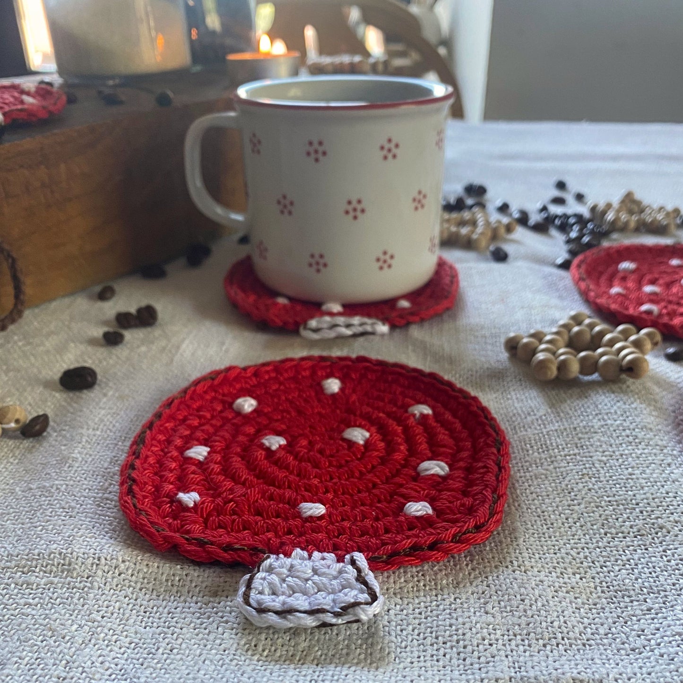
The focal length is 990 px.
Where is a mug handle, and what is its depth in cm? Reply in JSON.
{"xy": [196, 170], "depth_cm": 41.6}
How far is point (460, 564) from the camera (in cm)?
28.1
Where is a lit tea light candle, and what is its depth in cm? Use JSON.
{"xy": [263, 62], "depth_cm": 49.9}
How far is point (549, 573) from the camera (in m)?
0.277
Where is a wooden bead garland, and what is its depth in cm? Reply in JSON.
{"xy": [585, 349], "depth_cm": 36.5}
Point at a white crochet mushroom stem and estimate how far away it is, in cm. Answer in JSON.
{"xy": [309, 591], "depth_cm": 26.8}
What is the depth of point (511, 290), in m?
0.415
